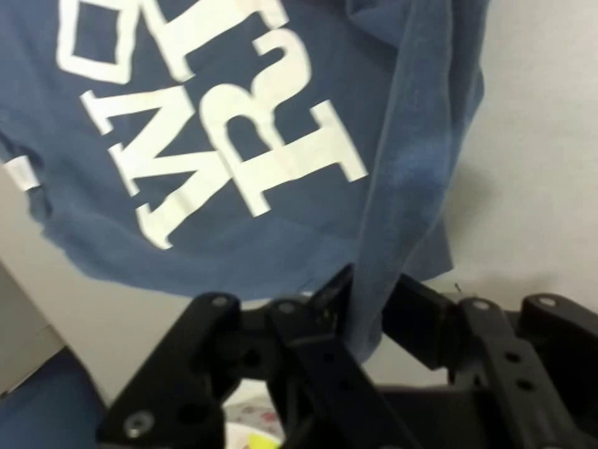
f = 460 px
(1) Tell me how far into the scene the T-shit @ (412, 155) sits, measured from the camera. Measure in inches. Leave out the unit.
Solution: 5.7
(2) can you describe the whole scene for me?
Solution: a blue piece of clothing with big white lettering is spread out on a pale surface, with part of it bunched up and lifted toward the camera. a black gripper at the bottom of the view is holding the raised fabric. there's something colorful with a bit of yellow partly visible behind the gripper, and a dark blue area in the lower left corner.
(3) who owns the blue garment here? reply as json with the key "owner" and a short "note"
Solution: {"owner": null, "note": "can't tell who owns it from a photo"}
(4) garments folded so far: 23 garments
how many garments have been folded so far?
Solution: 23 garments have been folded so far.
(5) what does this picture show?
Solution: a black robot gripper pinching a fold of a blue shirt with white print on a light surface.
